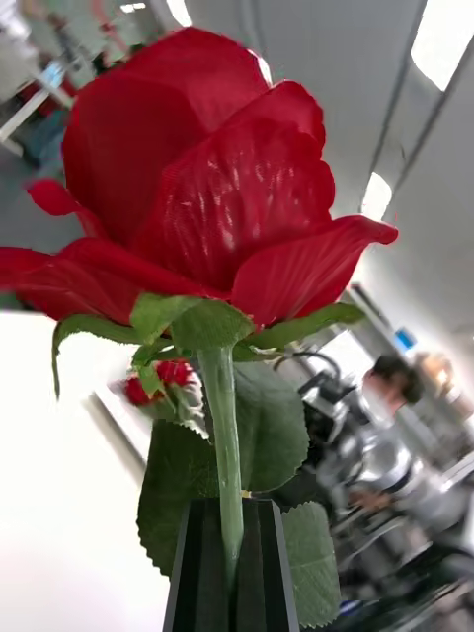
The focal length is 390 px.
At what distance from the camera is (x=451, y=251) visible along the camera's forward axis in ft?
13.946

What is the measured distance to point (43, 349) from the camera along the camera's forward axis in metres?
0.727

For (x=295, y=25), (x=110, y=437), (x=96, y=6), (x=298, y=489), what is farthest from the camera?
(x=96, y=6)

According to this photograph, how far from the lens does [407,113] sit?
10.740 ft

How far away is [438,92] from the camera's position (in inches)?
110.60

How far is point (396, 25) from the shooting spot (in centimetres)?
265.3

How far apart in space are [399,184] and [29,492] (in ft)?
14.781

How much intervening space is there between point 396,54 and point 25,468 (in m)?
3.529

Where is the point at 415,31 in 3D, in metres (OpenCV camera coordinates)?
(1.217, -1.928, 2.584)

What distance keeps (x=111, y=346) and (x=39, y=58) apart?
4.206 meters

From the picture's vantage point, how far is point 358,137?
415.4 cm

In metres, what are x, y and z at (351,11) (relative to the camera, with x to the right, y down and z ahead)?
(0.880, -2.313, 2.898)

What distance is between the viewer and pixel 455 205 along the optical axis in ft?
11.884

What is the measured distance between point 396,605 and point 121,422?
3.107ft

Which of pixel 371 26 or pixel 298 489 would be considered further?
pixel 371 26

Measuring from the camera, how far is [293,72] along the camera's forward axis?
4.197 m

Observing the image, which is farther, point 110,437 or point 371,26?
point 371,26
